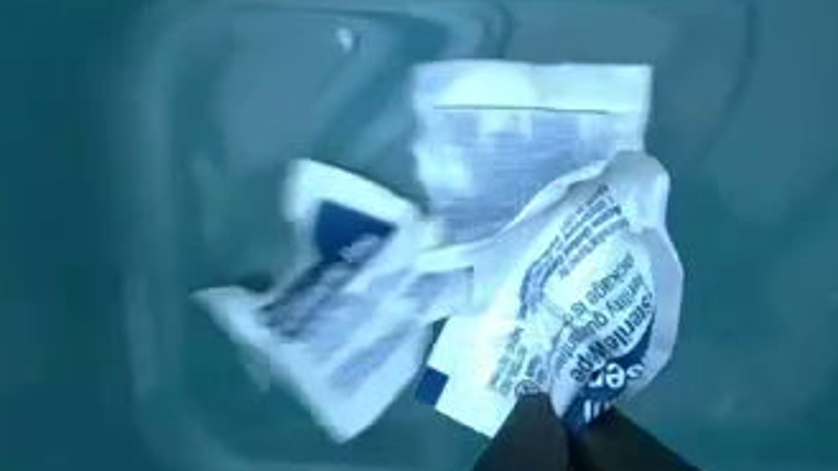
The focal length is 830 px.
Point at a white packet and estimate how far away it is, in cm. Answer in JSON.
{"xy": [334, 332], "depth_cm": 17.1}
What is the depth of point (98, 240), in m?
0.169
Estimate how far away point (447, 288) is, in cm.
16.9
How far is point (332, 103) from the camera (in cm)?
16.6
